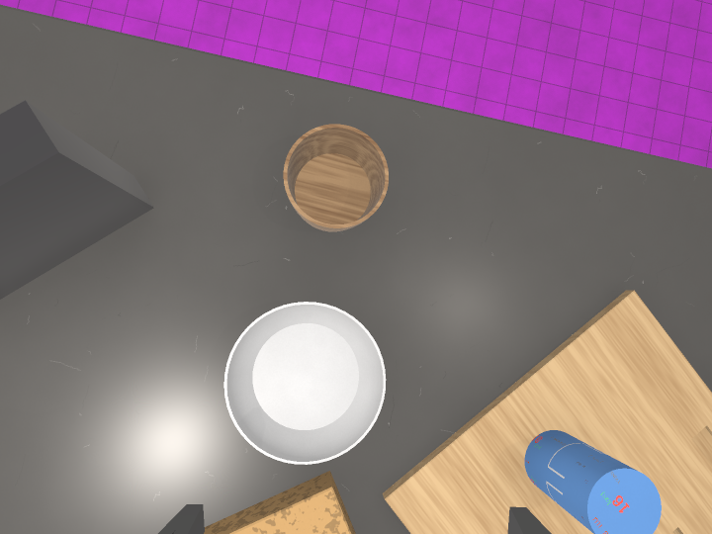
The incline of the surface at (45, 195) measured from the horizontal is 90°.
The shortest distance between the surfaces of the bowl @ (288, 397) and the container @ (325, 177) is 37mm.
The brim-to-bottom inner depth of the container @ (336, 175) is 36mm.
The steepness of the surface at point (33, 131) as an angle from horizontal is 0°.
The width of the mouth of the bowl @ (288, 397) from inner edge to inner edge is 78mm.
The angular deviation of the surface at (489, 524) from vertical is 90°.
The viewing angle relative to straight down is 6°.
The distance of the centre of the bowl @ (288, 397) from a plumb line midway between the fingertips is 16mm.
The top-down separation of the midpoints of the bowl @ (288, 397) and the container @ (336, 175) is 102mm.
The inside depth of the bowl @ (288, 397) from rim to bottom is 19mm.
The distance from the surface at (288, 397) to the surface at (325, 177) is 121mm.
